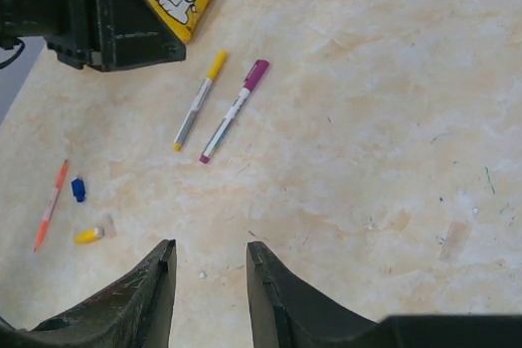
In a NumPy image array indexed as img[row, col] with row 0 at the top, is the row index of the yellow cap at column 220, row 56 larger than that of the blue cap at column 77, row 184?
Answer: No
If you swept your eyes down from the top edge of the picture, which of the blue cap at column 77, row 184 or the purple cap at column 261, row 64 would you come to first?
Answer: The purple cap
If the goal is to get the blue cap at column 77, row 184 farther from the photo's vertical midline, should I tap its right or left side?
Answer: Right
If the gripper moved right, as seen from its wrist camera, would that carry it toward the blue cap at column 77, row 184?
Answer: No
